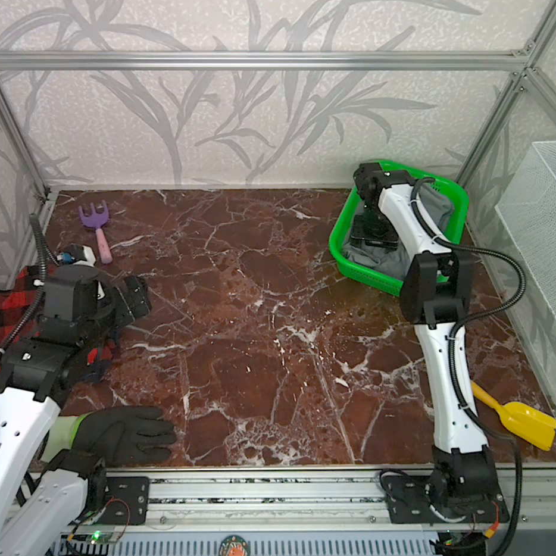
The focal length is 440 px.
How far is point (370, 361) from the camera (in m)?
0.929
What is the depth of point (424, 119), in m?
1.128
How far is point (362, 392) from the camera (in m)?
0.885
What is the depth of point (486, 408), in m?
0.859
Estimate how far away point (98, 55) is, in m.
0.967
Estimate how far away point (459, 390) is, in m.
0.688
